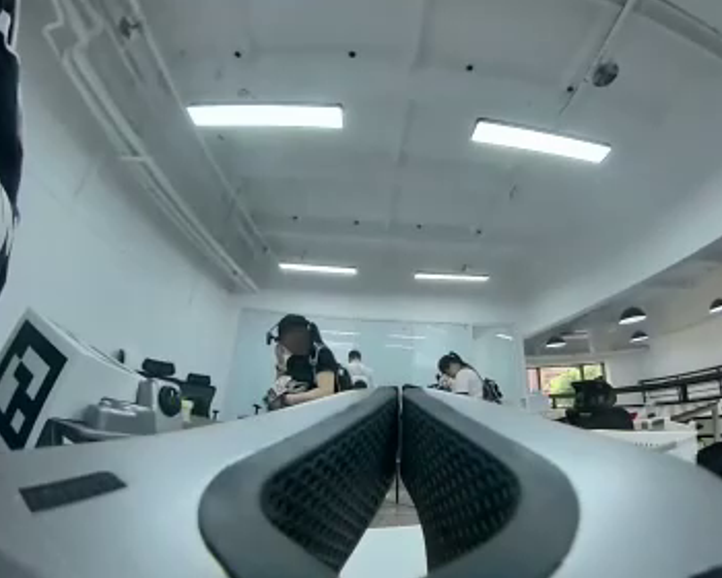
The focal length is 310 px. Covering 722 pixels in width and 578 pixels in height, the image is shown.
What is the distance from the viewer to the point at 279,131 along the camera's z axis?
3.273 m

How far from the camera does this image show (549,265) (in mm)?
4712

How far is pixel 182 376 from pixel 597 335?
24.882 feet

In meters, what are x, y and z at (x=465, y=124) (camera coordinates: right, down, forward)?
(1.088, -1.729, 2.873)

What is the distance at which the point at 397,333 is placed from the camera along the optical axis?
5790 millimetres

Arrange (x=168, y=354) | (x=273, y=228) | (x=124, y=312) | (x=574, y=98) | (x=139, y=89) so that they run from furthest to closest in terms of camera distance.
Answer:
(x=273, y=228) > (x=168, y=354) > (x=124, y=312) > (x=139, y=89) > (x=574, y=98)

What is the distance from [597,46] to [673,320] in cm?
526.1

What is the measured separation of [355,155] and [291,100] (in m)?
1.053

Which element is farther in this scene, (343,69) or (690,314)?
(690,314)

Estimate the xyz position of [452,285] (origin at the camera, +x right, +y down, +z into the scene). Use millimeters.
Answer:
(1818, -31, 6039)

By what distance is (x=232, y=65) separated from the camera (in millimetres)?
2419

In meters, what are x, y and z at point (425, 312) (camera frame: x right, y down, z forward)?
(1.224, 0.471, 5.872)

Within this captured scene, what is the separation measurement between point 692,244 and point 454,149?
2.802 metres

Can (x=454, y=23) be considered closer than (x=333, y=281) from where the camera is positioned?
Yes

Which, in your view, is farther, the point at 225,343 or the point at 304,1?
the point at 225,343

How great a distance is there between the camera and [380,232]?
17.466 ft

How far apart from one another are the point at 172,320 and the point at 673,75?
6.492 metres

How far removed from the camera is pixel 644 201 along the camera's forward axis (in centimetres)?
261.2

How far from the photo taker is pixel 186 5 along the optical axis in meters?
1.802

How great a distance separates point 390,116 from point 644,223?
3189 millimetres

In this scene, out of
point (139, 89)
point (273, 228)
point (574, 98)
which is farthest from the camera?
point (273, 228)

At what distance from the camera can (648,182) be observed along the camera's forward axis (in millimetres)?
2502

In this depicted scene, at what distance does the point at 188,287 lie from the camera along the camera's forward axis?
14.588 feet
